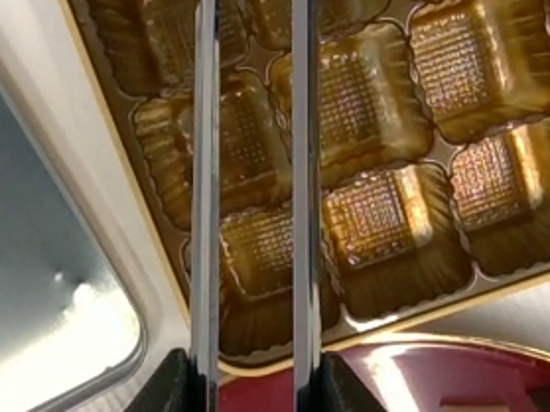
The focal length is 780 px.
Prompt: How far apart are point [174, 373] and point [474, 198] in real space, point to point?
Response: 17.8 cm

Prompt: What distance is there between point [75, 200] and point [119, 233]?
Response: 2.0 cm

Prompt: Taking 13 cm as the threshold, is point [271, 215] beyond it from the camera? Write 1 for yes and 0 for no.
Response: 1

Prompt: Which has the larger depth value, point [474, 198] or point [174, 373]?
Response: point [474, 198]

Prompt: For this image, determine the depth of point [75, 200].
Response: 29.2 cm

Prompt: Give the 3D distance separating point [271, 215] and point [389, 73].
Response: 6.2 cm

